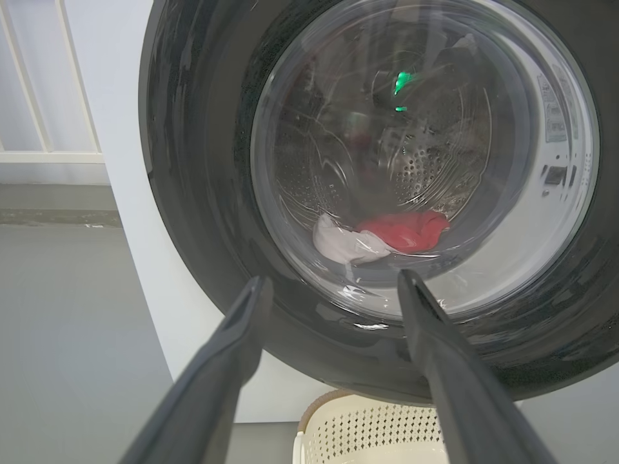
Query: Give the pixel coordinates of the perforated steel drum. (Use "none" if it's out of view.)
Result: 422,161
